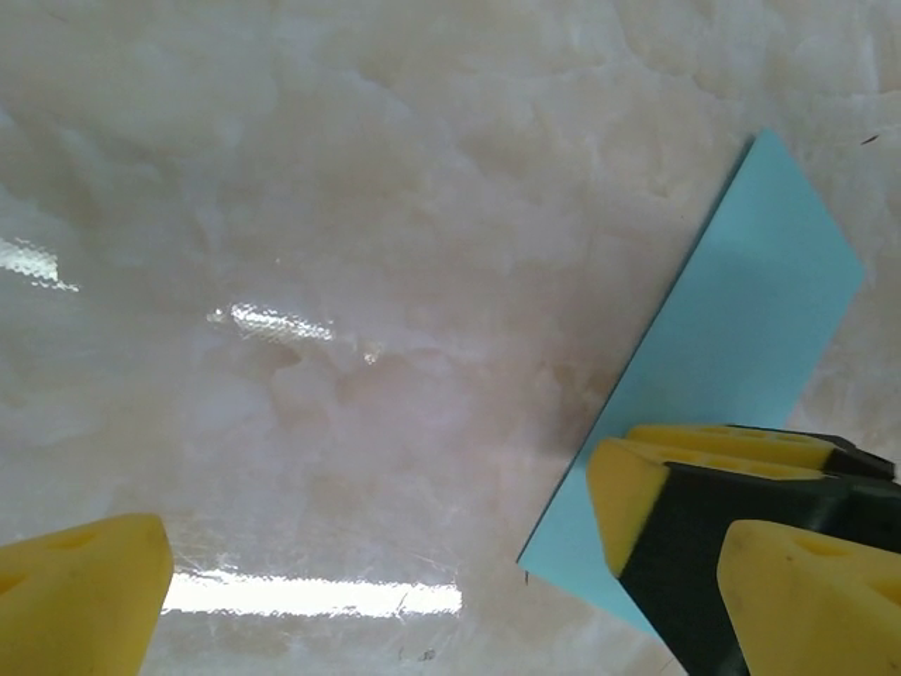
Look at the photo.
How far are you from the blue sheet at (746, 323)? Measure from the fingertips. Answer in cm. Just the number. 19.3
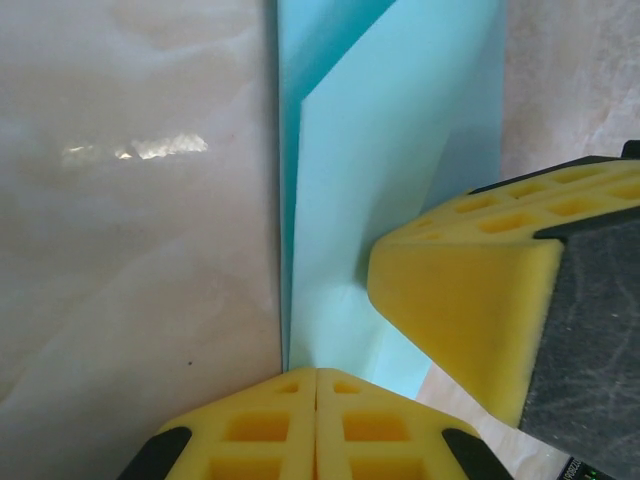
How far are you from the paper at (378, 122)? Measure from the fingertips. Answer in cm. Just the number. 6.4
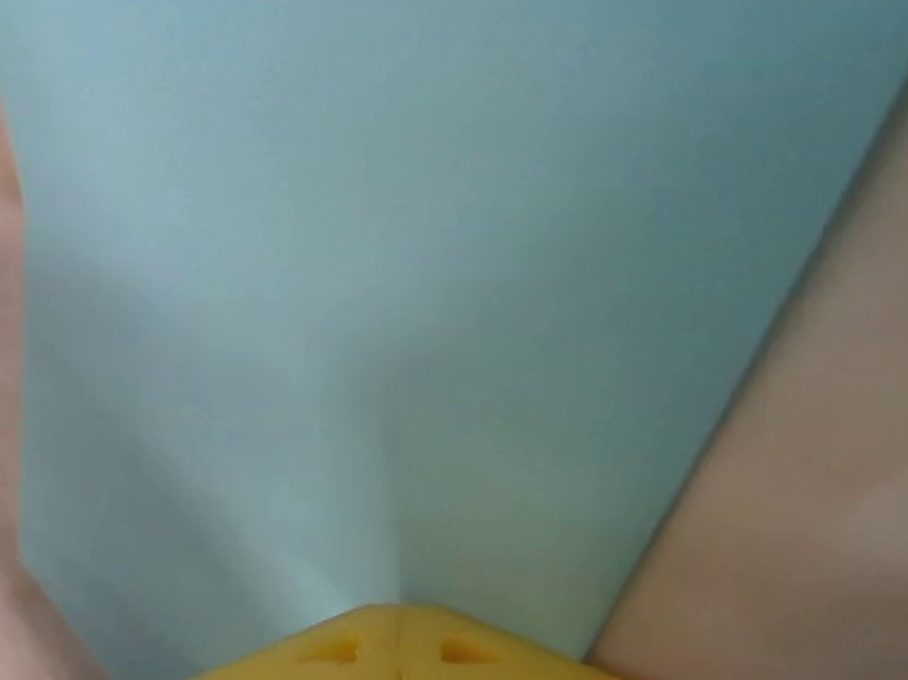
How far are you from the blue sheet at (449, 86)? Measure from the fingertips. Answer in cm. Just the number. 5.7
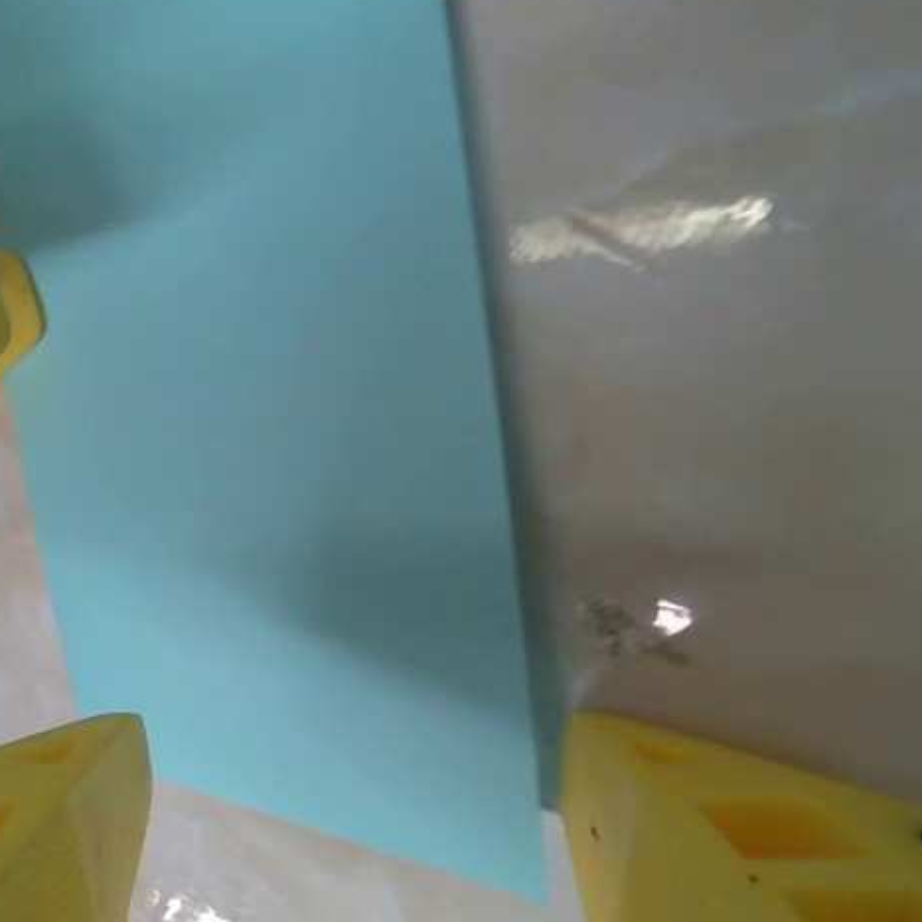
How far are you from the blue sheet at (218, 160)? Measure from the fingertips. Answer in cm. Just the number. 7.5
